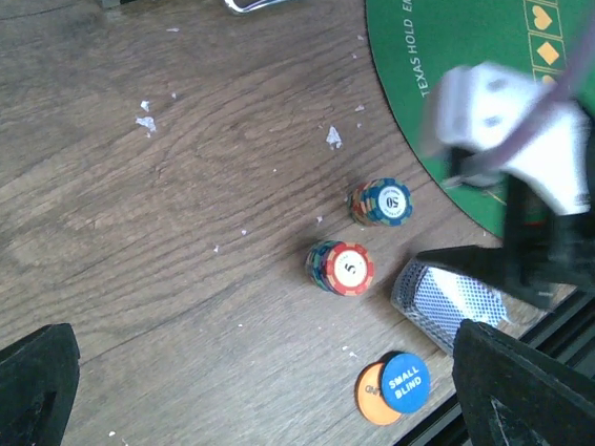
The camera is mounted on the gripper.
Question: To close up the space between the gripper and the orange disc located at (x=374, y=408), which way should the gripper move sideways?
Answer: right

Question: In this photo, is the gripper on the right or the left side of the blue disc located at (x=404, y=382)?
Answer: left

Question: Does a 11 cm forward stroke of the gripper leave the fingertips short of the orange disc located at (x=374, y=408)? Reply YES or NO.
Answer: YES

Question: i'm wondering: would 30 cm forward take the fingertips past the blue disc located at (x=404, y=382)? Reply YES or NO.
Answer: YES

